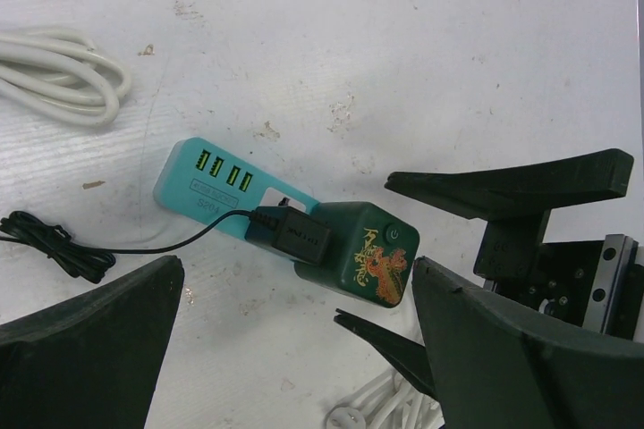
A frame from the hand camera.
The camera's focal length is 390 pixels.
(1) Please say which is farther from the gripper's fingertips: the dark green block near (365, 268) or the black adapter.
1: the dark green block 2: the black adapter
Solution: 1
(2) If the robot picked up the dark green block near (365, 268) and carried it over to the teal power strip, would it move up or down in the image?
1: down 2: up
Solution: 2
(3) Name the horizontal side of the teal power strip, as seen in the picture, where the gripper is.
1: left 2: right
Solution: 2
